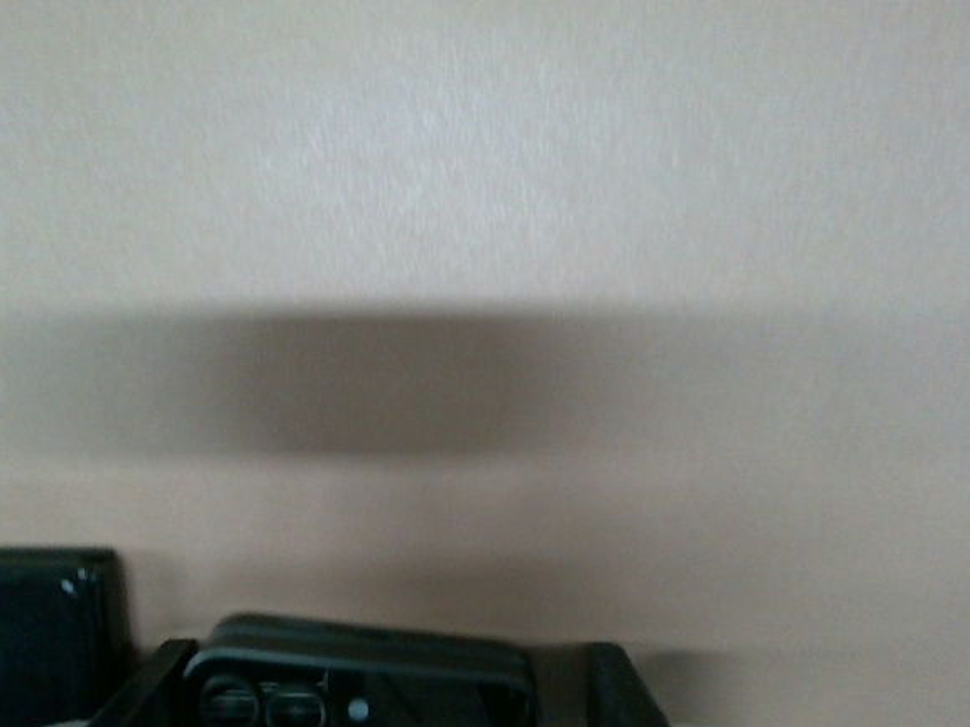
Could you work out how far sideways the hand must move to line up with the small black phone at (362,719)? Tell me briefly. Looks like 0.4 cm left.
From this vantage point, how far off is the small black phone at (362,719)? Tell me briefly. The depth is 12.8 cm.
